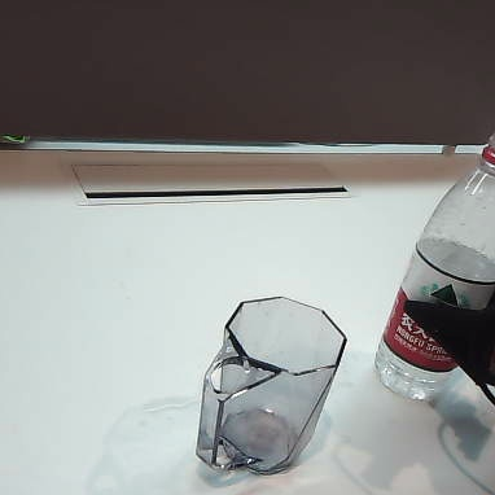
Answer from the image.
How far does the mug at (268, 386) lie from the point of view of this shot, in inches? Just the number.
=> 13.9
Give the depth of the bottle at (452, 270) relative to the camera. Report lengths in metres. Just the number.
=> 0.432
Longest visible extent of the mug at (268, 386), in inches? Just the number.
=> 4.8
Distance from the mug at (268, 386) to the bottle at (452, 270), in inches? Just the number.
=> 6.7
